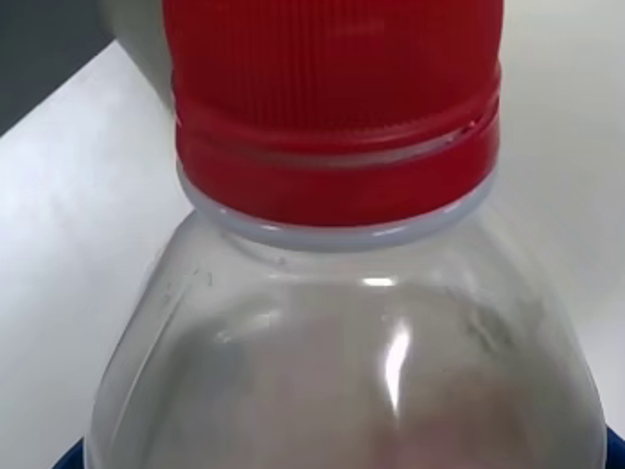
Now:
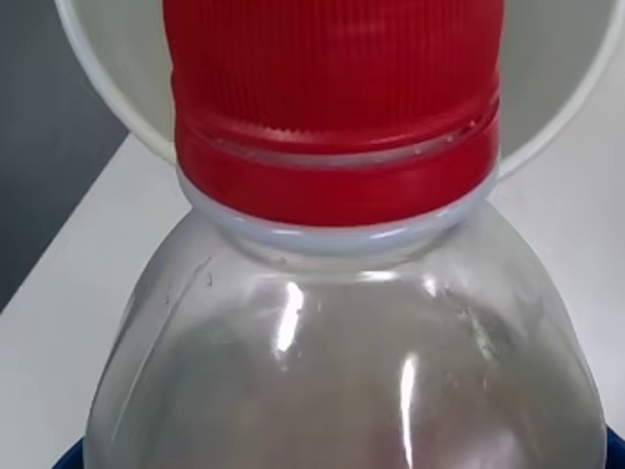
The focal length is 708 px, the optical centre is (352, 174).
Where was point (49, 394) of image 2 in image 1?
out of view
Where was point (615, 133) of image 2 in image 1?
[574, 138]
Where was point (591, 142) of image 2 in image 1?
[548, 143]
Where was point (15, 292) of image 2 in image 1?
out of view
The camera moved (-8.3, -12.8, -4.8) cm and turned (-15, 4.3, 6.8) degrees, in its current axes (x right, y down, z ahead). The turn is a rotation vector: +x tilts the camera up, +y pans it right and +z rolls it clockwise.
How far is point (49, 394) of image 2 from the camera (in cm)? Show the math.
Same point in image 1: out of view, so can't triangulate
Estimated depth ≈ 43.6 cm
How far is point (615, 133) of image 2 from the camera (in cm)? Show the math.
Same point in image 1: (574, 138)
Lens distortion: small
Corrected for the turn = (574, 138) rotated by (15, -4.3, -6.8) degrees = (510, -76)
Parallax in y = -76 - 133 = -209 px
Pixels from centre = -76 - 174 = -250 px
Depth = (focal length · move down - pixels from centre · move ahead) / parallax = (708 · (-12.8) - (-250) · (-4.8)) / (-209) = (-9062.4 - 1200) / (-209) = -10262.4 / (-209) = 49.1 cm
